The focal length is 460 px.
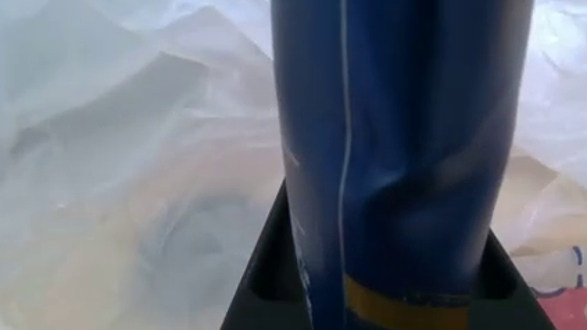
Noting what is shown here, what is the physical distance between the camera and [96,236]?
16.2 cm

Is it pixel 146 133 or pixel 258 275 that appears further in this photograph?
pixel 146 133

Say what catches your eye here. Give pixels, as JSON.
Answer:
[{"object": "blue tube", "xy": [405, 113]}]

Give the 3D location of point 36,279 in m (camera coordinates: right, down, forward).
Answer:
(-0.083, 0.037, 0.152)

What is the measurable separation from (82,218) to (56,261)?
1.6 centimetres

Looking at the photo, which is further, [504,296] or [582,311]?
[582,311]

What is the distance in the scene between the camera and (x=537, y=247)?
0.198 m

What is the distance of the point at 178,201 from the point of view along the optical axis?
183 mm

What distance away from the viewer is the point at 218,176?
0.187 m

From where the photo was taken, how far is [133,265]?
0.565ft

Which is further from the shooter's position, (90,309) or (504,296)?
(90,309)

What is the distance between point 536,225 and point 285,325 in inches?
6.72

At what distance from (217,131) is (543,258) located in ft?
0.503

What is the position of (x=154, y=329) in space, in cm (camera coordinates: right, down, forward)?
(-5.1, 6.1, 16.8)

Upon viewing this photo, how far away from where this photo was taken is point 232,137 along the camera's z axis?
0.576 ft

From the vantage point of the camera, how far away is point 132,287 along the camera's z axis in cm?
17.0

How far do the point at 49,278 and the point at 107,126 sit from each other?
2.16 inches

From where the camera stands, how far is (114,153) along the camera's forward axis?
0.503ft
